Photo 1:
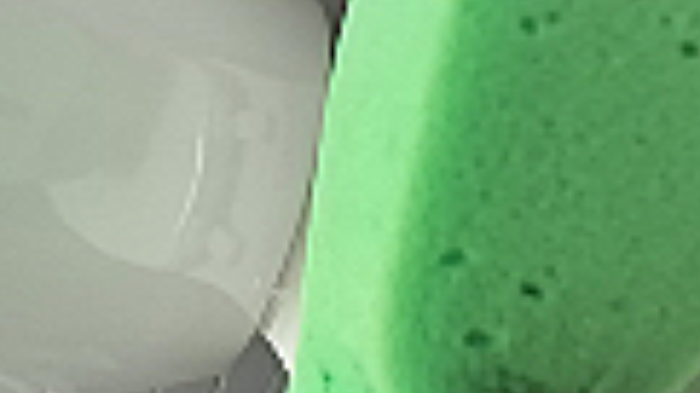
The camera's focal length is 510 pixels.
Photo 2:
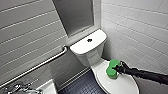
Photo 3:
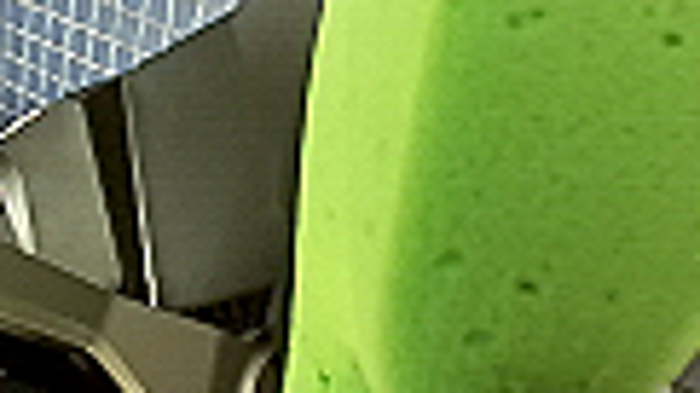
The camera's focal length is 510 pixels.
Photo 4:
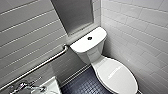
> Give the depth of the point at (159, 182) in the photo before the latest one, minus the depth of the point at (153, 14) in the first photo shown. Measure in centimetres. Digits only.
21.4
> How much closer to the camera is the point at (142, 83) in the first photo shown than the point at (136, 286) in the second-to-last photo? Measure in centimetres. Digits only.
19.8
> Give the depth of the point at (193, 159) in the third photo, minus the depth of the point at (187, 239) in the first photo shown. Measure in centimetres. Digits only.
14.3
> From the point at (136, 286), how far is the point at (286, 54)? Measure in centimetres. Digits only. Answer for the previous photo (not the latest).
27.2
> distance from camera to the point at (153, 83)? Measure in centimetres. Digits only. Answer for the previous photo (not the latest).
50.1
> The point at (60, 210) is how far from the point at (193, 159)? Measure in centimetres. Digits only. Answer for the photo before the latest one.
16.2
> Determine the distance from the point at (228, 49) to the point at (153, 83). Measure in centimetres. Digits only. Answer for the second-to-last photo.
10.1
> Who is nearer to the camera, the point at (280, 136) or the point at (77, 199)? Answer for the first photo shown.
point at (77, 199)
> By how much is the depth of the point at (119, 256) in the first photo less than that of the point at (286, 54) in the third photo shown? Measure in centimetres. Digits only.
5.4
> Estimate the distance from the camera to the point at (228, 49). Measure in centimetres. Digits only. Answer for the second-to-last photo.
45.2
